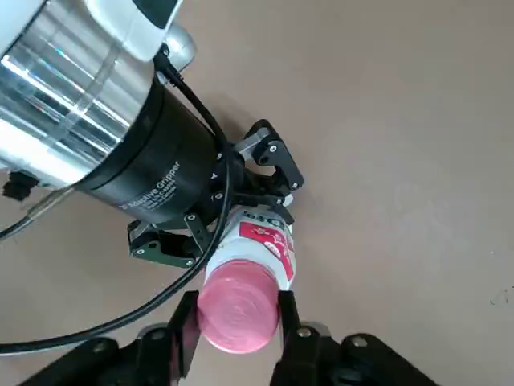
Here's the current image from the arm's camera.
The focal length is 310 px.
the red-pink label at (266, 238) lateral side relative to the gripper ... Right.
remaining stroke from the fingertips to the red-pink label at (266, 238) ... 3.8 centimetres.
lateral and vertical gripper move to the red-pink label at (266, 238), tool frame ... 1.3 centimetres to the right and 2.3 centimetres up.
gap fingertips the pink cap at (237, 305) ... 1.6 centimetres.
